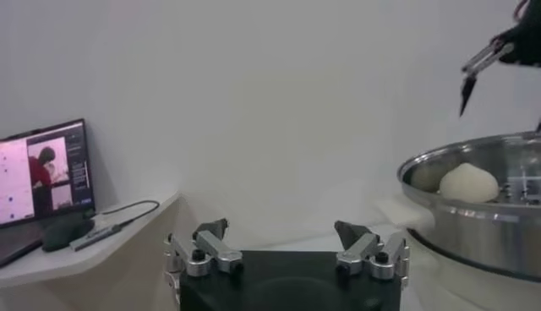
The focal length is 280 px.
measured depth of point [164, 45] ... 0.703 meters
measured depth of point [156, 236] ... 0.785 meters
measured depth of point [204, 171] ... 0.741 meters
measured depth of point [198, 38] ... 0.692 meters
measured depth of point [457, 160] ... 0.477 meters
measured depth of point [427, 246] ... 0.345 meters
